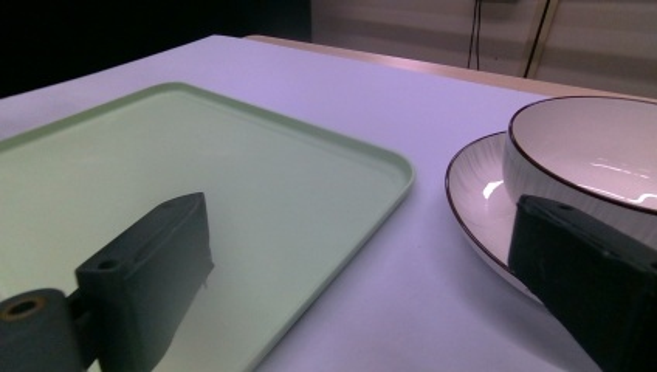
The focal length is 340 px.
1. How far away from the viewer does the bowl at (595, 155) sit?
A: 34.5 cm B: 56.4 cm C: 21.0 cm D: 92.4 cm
C
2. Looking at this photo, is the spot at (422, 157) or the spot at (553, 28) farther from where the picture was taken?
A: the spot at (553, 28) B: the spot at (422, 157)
A
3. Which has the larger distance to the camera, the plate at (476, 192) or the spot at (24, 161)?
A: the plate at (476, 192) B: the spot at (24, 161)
B
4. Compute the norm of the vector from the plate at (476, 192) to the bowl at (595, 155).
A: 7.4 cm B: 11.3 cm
A
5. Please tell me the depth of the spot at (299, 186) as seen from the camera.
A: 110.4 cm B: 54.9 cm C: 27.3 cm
C
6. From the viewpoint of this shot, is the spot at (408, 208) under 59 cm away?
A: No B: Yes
B
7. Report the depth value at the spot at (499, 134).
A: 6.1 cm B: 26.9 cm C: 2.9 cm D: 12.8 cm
B
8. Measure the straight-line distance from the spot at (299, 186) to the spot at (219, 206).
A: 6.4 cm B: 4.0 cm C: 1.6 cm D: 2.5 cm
A
